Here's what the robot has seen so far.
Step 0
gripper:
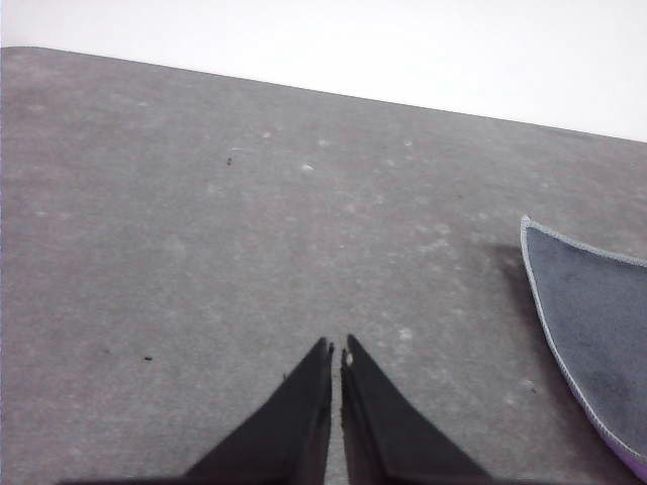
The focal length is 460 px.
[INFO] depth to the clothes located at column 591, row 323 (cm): 33.6
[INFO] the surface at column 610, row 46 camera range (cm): 67.5
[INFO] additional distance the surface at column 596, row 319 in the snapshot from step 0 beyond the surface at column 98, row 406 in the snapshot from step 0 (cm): 12.3
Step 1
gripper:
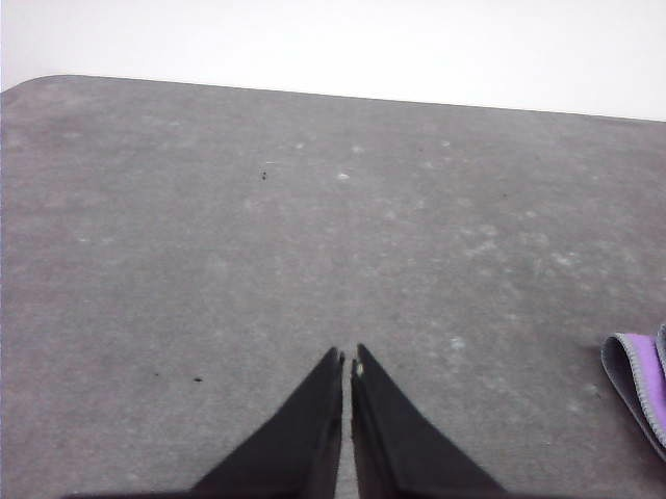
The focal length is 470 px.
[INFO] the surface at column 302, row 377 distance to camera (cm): 25.9
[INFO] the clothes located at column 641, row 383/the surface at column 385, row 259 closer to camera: clothes located at column 641, row 383
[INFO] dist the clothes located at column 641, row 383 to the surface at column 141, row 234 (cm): 33.9
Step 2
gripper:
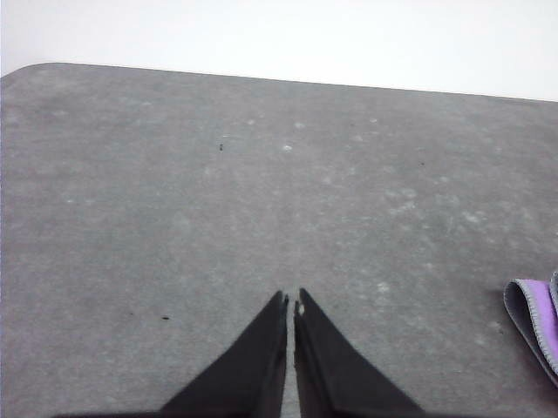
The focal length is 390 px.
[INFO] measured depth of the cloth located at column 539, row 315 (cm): 25.4
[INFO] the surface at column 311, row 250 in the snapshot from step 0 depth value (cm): 35.6
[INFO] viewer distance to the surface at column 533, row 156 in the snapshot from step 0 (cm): 62.3
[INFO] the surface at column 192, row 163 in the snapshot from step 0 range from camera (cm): 43.8
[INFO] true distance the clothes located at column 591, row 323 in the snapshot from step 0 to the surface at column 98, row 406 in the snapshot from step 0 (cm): 32.1
